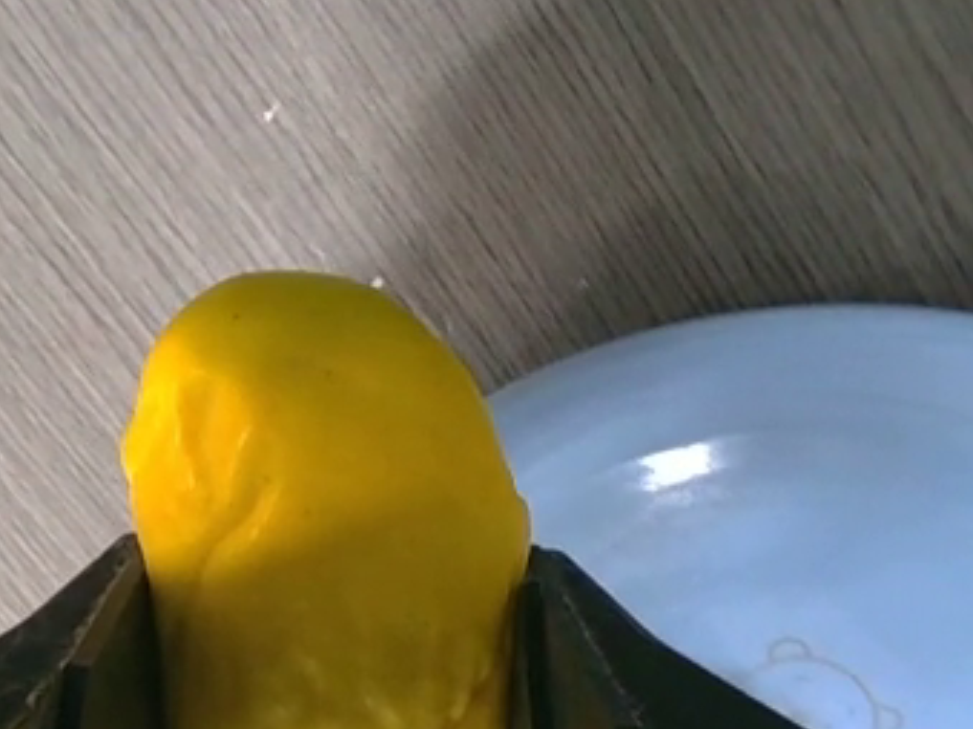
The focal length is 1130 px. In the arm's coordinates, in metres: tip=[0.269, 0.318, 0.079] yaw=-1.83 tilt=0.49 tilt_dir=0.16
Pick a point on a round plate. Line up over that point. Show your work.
Round plate: pixel (859, 506)
Going straight down, the gripper lands at: (362, 556)
Offset right in the picture ≈ 0.074 m
Offset up in the picture ≈ -0.014 m, ignoring height (the point only appears above the landing spot because of the viewpoint)
Picture right, in the arm's axes = (cos(yaw), sin(yaw)) = (cos(-1.83), sin(-1.83)) = (-0.256, -0.967)
Picture up, in the arm's axes = (-sin(yaw), cos(yaw)) = (0.967, -0.256)
Move = offset right * picture right + offset up * picture up = 0.074 * (-0.256, -0.967) + (-0.014) * (0.967, -0.256) = (-0.032, -0.068) m
New position = tip + move = (0.269, 0.318) + (-0.032, -0.068) = (0.237, 0.250) m
Length of the move = sqrt((-0.032)^2 + (-0.068)^2) = 0.075 m
Lined up before moving (within 0.02 m)? 0.075 >= 0.02, so no
